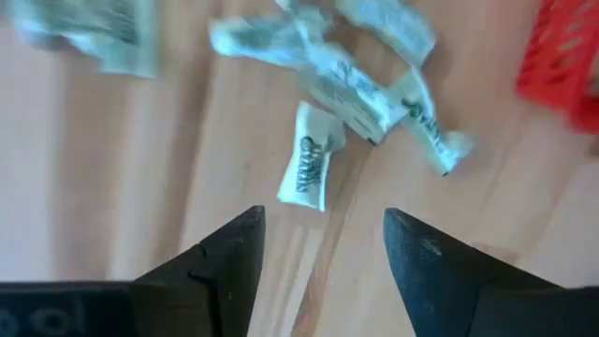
If an object at the centre and the red basket at [554, 79] were listed from left to right, would the red basket at [554, 79] be listed before or after the centre object? After
Moving sideways at a steady speed, the red basket at [554, 79] would exit the picture quickest by heading which way, left or right? Right
